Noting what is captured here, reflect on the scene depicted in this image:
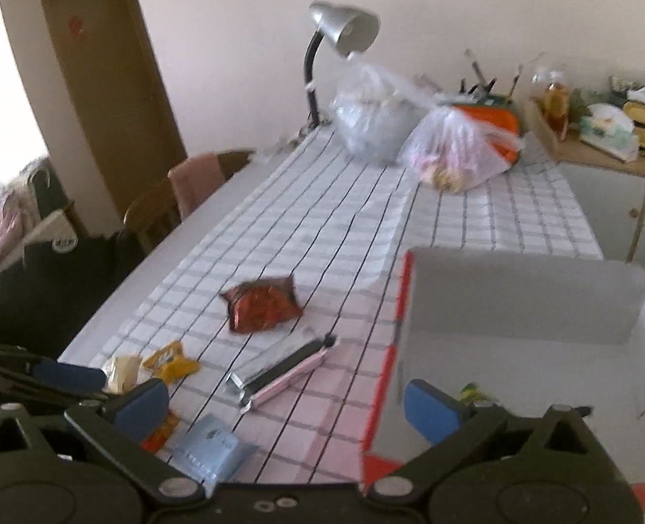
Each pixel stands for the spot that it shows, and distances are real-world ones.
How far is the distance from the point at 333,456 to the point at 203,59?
1.302m

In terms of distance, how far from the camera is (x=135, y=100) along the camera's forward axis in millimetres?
2200

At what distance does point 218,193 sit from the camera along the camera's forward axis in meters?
0.825

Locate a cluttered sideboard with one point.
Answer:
[614,160]

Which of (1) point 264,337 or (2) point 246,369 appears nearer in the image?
(2) point 246,369

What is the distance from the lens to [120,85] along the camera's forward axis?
2.043 metres

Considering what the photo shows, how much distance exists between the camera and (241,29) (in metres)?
1.024

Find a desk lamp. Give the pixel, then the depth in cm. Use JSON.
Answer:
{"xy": [345, 26], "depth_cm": 70.0}

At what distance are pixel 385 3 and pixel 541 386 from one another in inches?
41.59

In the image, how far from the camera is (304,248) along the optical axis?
571mm

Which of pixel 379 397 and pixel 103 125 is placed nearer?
pixel 379 397

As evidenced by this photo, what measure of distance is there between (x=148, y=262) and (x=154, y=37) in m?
1.029

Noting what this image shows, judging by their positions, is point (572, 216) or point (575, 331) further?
point (572, 216)

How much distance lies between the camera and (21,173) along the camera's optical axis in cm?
154.9

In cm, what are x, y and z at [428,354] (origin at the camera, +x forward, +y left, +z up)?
(36.5, -11.3, -9.5)

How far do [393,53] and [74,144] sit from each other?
187.0 cm

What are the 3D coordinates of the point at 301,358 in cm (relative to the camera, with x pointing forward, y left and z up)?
(36.5, 2.1, -9.9)

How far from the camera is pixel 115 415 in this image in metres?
0.081

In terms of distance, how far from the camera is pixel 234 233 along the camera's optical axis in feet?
2.128
